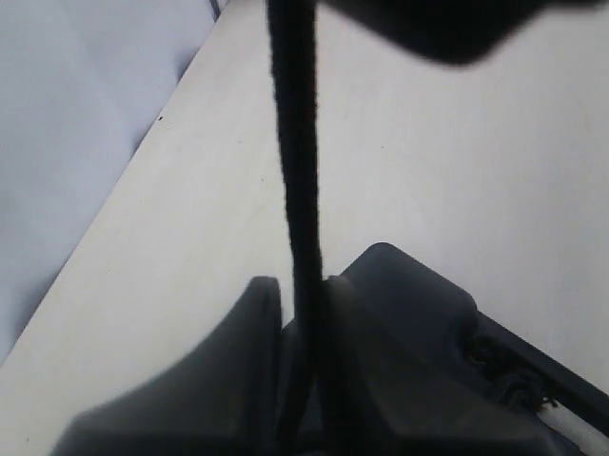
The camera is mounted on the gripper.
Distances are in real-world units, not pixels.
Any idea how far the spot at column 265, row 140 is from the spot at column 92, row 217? 19.8 cm
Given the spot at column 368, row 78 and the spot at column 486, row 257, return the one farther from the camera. The spot at column 368, row 78
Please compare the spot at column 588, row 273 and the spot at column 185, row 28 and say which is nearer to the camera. The spot at column 588, row 273
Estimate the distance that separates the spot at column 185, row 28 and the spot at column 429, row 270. 50.8 cm
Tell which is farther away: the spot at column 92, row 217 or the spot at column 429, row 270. The spot at column 92, row 217
